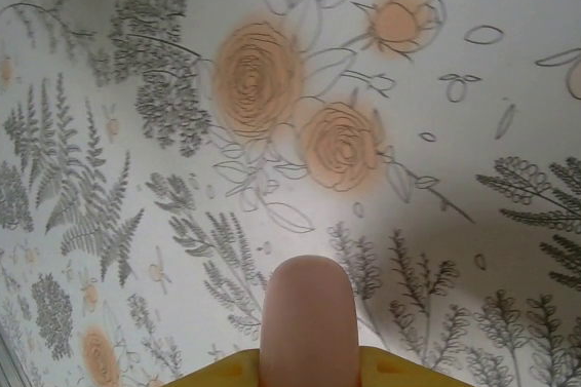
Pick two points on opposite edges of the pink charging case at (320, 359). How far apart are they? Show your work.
Physical size ≈ 1.9 cm
Endpoints: (261, 359), (358, 359)
Apparent size = 358 - 261 = 97 px
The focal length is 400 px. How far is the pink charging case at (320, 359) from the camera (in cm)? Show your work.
Depth = focal length * physical size / apparent size = 400 * 1.9 / 97 = 7.8 cm
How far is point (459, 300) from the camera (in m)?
0.110
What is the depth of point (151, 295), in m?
0.195
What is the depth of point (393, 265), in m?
0.120
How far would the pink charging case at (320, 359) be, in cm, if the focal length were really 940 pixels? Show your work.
Depth = focal length * physical size / apparent size = 940 * 1.9 / 97 = 18.4 cm
